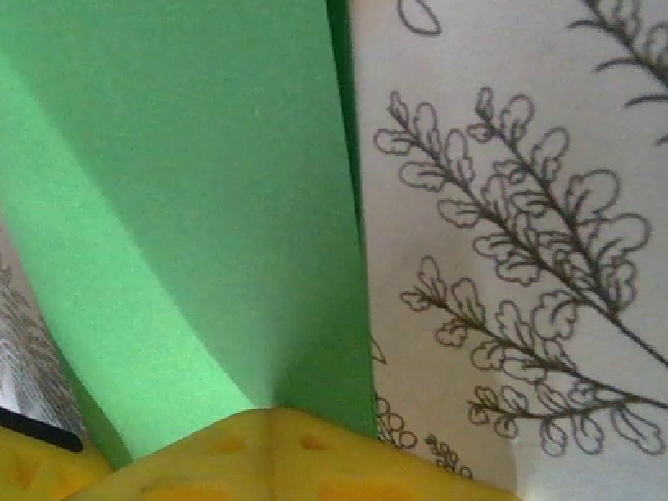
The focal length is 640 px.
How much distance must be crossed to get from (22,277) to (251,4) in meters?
0.119

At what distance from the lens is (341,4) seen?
0.056m

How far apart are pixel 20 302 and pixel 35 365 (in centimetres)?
2.6

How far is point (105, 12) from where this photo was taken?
8.0cm

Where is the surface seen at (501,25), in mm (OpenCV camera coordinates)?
(12, -17, 47)

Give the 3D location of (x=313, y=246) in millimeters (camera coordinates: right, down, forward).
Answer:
(-2, -1, 73)

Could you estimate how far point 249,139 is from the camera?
72mm

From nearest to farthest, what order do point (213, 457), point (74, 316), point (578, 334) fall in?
point (578, 334)
point (213, 457)
point (74, 316)

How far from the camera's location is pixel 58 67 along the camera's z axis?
0.096 meters

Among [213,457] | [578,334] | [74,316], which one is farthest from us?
[74,316]

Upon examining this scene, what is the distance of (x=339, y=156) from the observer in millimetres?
64

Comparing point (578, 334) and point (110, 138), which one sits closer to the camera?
point (578, 334)

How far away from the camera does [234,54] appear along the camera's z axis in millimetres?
68

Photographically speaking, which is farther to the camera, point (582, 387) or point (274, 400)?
point (274, 400)

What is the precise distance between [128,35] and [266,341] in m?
0.045

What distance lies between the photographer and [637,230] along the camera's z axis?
4.8 cm

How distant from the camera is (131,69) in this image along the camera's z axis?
0.269 feet

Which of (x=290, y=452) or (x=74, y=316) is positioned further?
(x=74, y=316)

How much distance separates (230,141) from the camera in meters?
0.075

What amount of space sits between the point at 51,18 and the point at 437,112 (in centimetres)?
6.7

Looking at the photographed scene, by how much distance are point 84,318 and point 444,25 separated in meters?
0.110

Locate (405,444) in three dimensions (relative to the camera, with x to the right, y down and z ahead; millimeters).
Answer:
(8, 22, 77)
